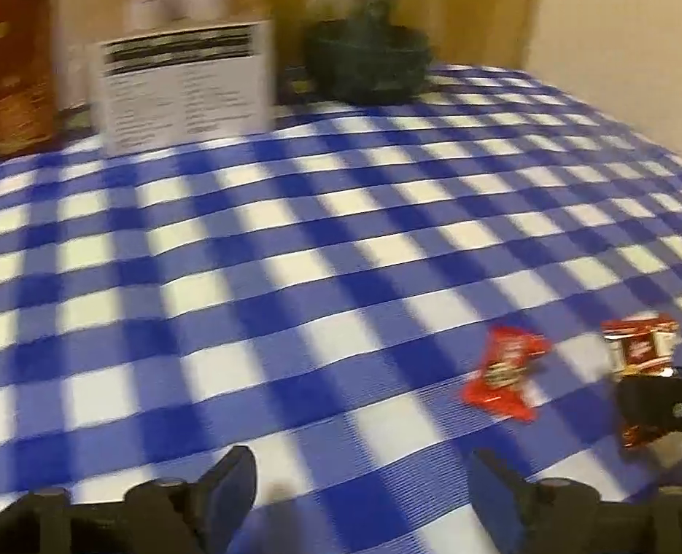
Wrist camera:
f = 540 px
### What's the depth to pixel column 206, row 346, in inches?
9.4 inches

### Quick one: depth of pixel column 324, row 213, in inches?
13.2 inches

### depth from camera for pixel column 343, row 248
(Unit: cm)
30.7 centimeters

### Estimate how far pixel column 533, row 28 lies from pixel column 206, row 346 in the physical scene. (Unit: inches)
25.3 inches

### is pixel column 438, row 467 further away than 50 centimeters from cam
no

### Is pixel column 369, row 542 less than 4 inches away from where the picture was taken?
no

